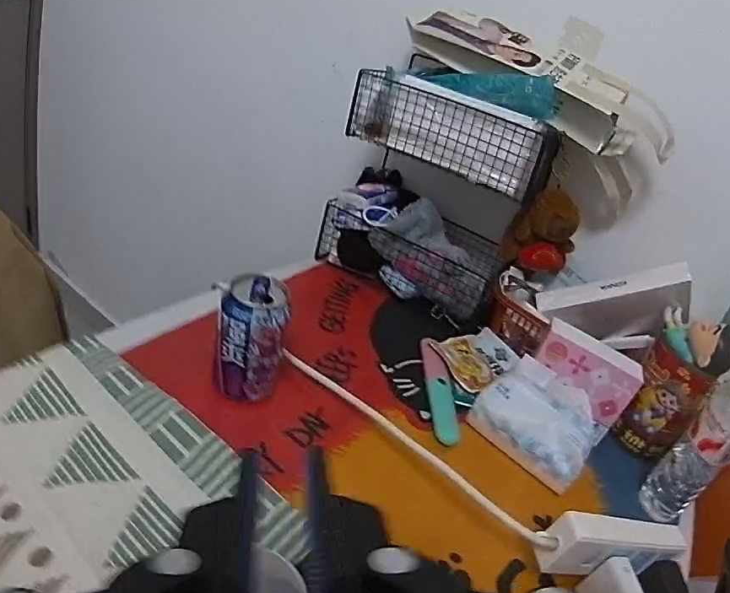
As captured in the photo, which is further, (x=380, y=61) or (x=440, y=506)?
(x=380, y=61)

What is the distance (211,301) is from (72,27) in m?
1.118

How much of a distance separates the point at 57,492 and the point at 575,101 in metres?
0.647

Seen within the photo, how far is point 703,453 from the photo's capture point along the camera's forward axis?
17.93 inches

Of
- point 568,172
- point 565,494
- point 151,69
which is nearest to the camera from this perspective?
point 565,494

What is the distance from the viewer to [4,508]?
0.968ft

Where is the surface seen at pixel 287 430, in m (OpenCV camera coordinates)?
(-0.072, 0.127, 0.476)

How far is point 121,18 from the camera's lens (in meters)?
1.035

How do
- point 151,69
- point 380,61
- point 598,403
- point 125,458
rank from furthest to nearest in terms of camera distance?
point 151,69, point 380,61, point 598,403, point 125,458

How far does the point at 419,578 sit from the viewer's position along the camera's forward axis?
0.071m

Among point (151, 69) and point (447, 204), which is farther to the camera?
point (151, 69)

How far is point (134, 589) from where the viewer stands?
6.2 centimetres

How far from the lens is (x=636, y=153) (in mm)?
628

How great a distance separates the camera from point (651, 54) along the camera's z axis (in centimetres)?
56.9

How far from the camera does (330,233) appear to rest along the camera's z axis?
74.2cm

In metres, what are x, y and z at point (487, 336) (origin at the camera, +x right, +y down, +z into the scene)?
(0.166, 0.051, 0.689)

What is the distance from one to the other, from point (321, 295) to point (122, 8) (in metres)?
0.930

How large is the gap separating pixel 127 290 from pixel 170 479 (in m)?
1.145

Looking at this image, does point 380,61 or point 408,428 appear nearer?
point 408,428

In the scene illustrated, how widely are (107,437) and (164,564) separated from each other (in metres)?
0.375

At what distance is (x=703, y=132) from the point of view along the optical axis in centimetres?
56.5

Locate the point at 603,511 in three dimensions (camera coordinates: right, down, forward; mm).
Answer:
(276, 229, 501)

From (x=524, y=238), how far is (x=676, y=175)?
0.244 metres
